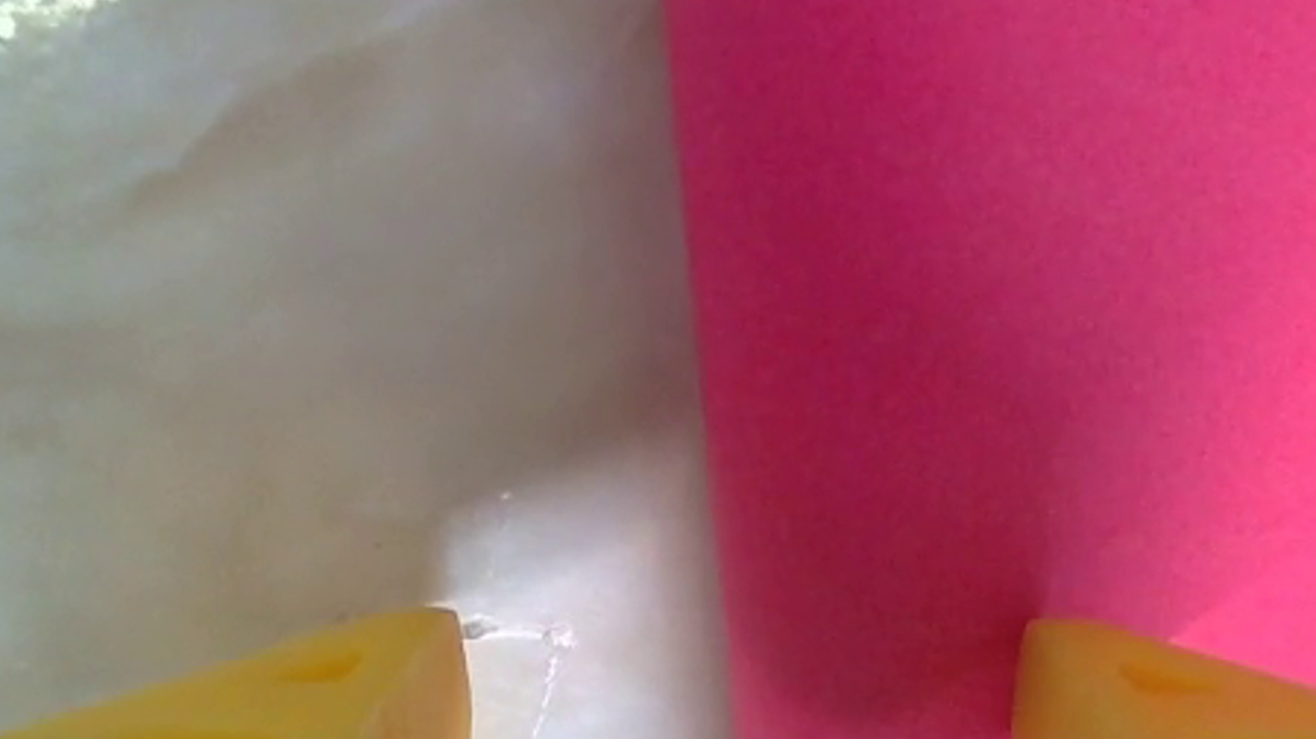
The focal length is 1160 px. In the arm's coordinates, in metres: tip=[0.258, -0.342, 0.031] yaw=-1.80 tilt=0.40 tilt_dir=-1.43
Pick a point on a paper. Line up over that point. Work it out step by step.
Paper: at (1135, 121)
Spot straight below the gripper: (675, 554)
Error right in the image ≈ 0.038 m
Error up in the image ≈ 0.042 m
Image right, in the arm's axes = (cos(yaw), sin(yaw)) = (cos(-1.80), sin(-1.80)) = (-0.227, -0.974)
Image up, in the arm's axes = (-sin(yaw), cos(yaw)) = (0.974, -0.227)
Move = error right · image right + error up · image up = 0.038 · (-0.227, -0.974) + 0.042 · (0.974, -0.227) = (0.032, -0.047) m
New position = tip + move = (0.258, -0.342) + (0.032, -0.047) = (0.290, -0.389) m
Length of the move = √(0.032² + (-0.047)²) = 0.057 m
Lined up before the move (within 0.02 m)? 0.057 ≥ 0.02, so no
